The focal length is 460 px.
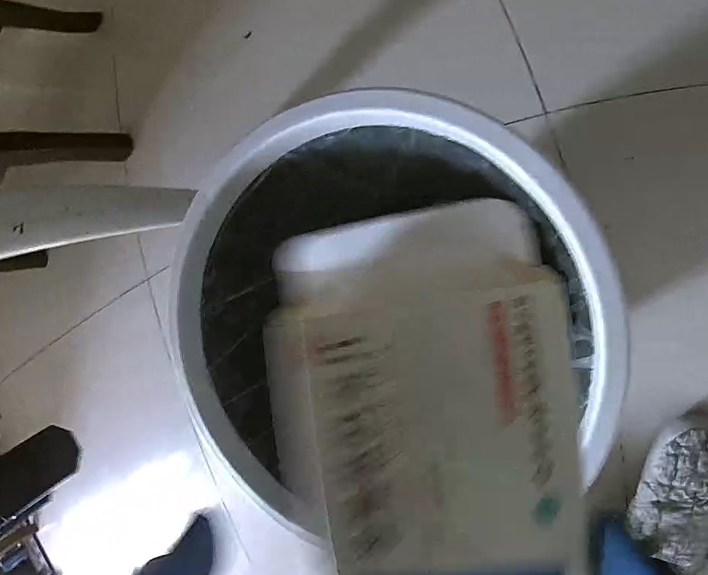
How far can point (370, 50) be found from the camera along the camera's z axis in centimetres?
47.7

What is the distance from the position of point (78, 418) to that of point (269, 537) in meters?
0.544

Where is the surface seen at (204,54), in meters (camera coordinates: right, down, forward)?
(-0.220, -0.347, 0.589)

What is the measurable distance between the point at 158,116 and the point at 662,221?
678mm

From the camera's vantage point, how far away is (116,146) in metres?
0.660

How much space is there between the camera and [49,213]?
36.0cm

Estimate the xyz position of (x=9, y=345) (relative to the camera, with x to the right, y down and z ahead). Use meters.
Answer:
(-0.977, 0.099, 1.034)

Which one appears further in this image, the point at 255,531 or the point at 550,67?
the point at 255,531

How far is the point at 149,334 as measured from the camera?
0.694 metres

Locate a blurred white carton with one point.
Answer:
(447, 445)

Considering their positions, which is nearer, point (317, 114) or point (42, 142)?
point (317, 114)

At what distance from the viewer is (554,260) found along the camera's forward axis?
0.182 m

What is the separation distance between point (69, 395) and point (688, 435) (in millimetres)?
1103

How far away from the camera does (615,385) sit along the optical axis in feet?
0.524

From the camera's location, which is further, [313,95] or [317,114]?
[313,95]

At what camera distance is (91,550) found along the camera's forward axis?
0.997 meters

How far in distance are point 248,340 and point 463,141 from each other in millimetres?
191

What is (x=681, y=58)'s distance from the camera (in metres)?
0.330
